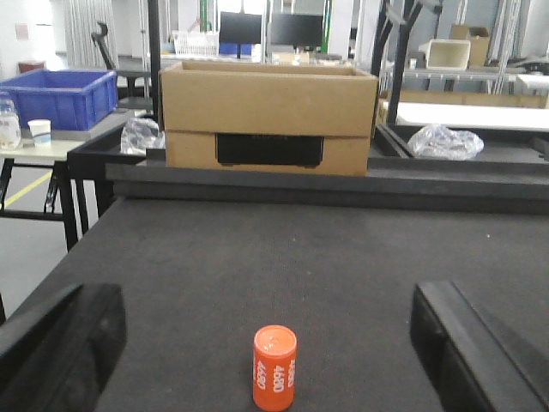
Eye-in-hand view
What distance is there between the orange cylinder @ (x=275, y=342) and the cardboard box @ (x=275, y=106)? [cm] 57.3 cm
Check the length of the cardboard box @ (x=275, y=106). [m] 0.450 m
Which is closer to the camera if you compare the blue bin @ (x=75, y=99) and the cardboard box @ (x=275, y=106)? the cardboard box
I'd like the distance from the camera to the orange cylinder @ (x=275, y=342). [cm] 45.0 cm
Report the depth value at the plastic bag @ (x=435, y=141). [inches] 66.5 in
